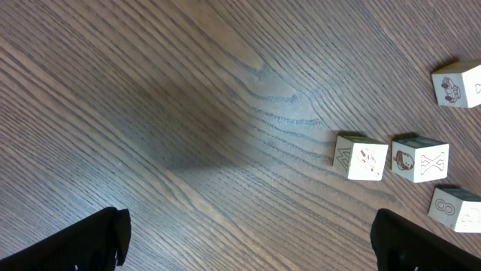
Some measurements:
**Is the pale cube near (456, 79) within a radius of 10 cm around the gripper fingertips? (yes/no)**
No

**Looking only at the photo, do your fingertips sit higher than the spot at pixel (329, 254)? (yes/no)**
Yes

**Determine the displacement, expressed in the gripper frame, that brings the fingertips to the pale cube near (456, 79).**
17.3 cm to the right, 2.8 cm up, 12.4 cm forward

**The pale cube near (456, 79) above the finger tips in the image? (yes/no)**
Yes

